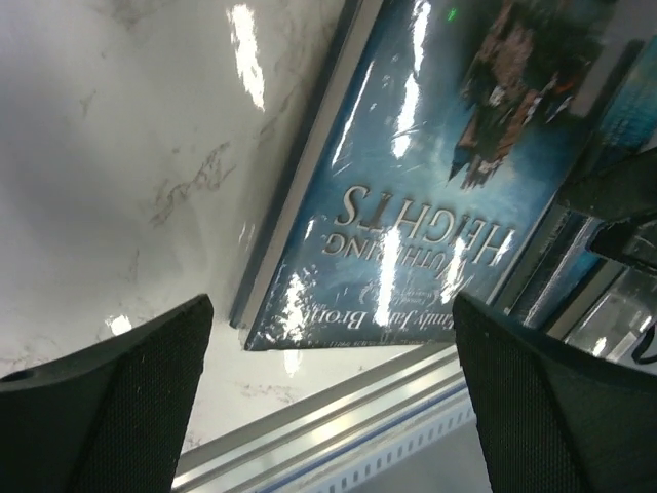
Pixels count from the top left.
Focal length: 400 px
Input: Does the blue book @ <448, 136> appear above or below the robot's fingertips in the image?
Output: Above
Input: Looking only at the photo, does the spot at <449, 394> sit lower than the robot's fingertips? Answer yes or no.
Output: Yes
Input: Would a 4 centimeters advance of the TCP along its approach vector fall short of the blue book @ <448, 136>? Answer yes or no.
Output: Yes
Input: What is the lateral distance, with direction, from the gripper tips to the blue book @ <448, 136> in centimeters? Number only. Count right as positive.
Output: +4.7
